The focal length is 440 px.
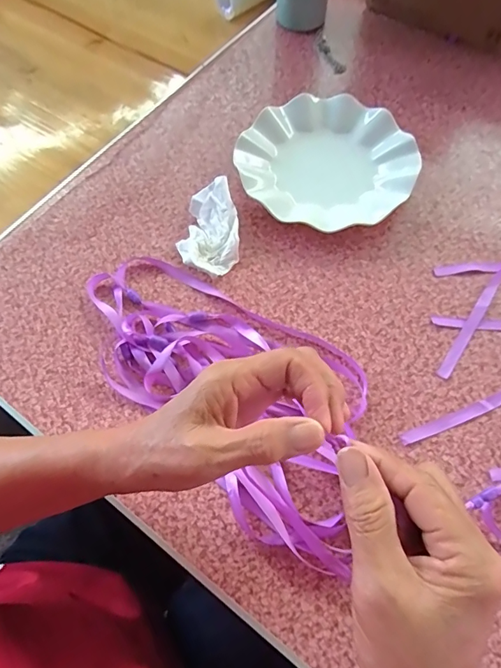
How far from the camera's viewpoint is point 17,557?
0.481 m

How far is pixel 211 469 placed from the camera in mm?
230

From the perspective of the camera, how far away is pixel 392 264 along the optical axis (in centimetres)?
43.4

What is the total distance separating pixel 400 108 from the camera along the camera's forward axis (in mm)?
519

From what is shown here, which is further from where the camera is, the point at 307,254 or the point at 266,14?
the point at 266,14

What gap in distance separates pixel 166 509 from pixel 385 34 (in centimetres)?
62.7

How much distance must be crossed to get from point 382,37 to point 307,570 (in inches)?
24.60

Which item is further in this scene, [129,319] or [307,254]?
[307,254]

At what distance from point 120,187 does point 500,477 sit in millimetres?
451

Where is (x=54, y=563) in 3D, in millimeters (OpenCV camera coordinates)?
(-204, 238, 461)

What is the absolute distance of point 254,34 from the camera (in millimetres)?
586

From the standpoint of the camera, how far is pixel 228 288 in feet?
1.399

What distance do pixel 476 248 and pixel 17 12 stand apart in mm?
743

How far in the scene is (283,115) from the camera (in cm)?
49.6

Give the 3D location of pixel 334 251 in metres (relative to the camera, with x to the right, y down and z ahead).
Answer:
(0.084, -0.082, 0.442)

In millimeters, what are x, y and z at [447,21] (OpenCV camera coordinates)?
(244, -387, 550)

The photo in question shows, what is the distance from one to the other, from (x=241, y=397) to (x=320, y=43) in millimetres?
528

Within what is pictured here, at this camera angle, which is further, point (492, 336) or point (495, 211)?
point (495, 211)

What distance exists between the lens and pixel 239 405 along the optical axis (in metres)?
0.256

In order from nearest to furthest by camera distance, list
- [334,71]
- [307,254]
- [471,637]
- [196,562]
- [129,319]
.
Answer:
1. [471,637]
2. [196,562]
3. [129,319]
4. [307,254]
5. [334,71]

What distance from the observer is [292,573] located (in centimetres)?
32.3

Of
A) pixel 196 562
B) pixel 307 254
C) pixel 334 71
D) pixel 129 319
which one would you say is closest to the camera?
pixel 196 562

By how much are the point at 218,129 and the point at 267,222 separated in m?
0.145
